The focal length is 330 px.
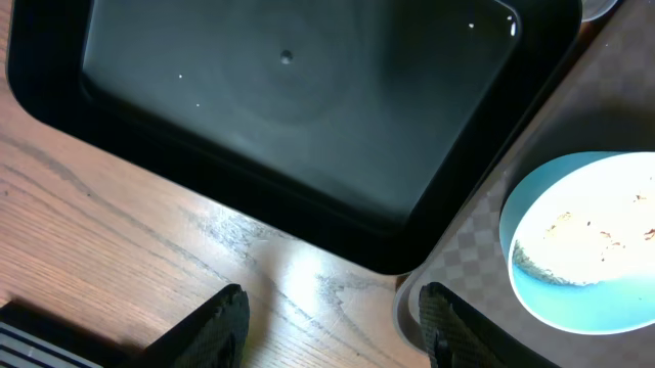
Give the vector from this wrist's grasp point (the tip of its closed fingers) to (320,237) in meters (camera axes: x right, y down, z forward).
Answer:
(-0.005, 0.001, 0.126)

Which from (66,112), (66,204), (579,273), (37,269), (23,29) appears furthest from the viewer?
(37,269)

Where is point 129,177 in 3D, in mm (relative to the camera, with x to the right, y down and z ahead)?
(-152, -6, 250)

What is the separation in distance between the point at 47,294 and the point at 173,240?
137 mm

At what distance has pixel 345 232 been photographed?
23.7 centimetres

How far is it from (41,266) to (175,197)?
0.479 ft

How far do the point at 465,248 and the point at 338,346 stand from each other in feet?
0.46

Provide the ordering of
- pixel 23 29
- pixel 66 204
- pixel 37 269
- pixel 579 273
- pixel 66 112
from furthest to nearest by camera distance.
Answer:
pixel 37 269 > pixel 66 204 > pixel 579 273 > pixel 66 112 > pixel 23 29

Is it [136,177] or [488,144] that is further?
[136,177]

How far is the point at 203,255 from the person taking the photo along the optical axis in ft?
0.88

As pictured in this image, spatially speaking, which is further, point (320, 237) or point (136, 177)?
point (136, 177)

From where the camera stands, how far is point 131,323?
297mm

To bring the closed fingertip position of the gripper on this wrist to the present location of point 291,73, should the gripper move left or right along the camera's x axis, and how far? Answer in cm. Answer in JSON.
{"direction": "left", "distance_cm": 2.4}

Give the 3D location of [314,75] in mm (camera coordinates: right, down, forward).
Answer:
(-10, -70, 213)

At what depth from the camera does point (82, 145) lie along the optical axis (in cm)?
24.4

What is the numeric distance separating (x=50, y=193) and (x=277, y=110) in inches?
7.75

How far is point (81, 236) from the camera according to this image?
0.27 meters

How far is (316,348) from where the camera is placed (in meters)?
0.29

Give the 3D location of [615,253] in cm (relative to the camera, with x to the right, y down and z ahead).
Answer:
(19.3, 4.6, 22.3)

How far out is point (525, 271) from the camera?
0.24 meters

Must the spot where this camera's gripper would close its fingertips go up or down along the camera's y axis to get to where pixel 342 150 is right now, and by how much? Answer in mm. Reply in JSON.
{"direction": "up", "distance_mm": 57}

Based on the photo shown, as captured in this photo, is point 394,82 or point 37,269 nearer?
point 394,82

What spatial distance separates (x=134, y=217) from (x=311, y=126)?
161mm

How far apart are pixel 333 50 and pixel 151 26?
4.60 inches

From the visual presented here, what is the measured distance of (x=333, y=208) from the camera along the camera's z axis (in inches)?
9.60

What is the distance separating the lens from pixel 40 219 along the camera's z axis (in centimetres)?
26.7

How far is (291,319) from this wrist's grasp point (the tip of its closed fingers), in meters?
0.21
